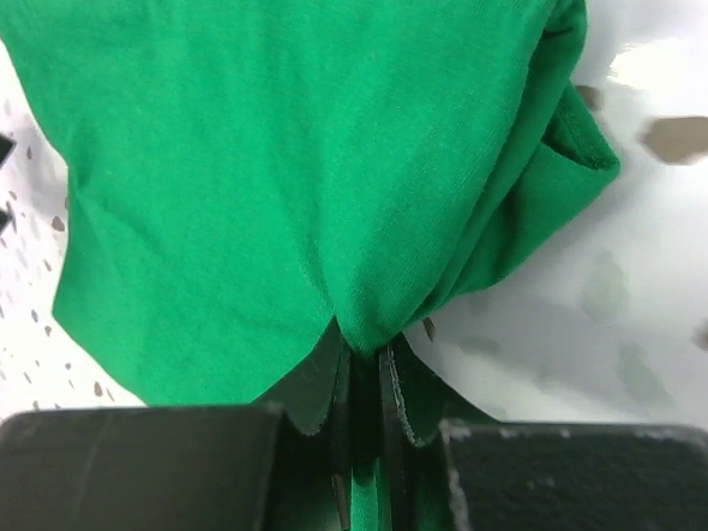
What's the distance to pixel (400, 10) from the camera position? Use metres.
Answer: 0.119 m
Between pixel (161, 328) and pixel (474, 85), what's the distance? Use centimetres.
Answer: 18.6 cm
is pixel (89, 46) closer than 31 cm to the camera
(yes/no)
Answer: yes
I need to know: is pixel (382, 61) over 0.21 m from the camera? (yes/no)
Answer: no
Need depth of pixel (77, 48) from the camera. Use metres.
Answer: 0.208 m
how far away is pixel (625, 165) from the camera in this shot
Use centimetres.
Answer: 11.0 cm
